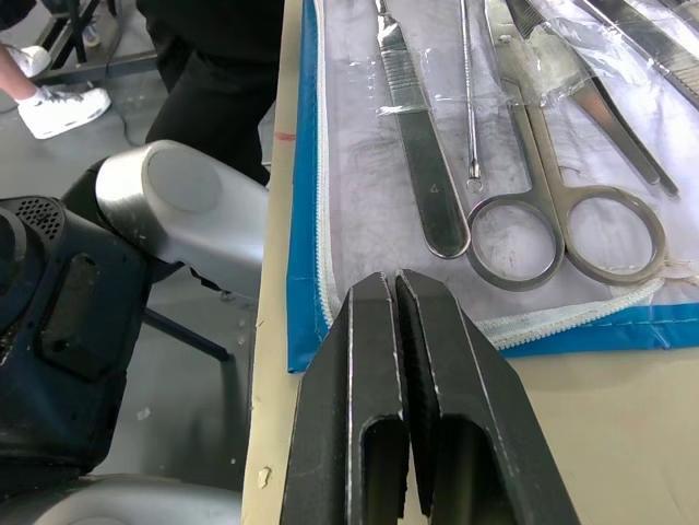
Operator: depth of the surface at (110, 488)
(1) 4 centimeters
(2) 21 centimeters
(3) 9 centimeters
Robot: 2
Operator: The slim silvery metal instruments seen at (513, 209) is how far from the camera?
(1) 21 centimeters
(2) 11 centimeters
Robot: 2
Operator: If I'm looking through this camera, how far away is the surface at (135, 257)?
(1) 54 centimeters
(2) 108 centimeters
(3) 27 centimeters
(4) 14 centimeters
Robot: 3
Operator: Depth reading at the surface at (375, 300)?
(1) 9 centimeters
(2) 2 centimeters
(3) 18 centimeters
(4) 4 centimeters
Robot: 1
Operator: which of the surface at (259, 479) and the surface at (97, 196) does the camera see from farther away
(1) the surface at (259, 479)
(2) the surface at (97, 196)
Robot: 2
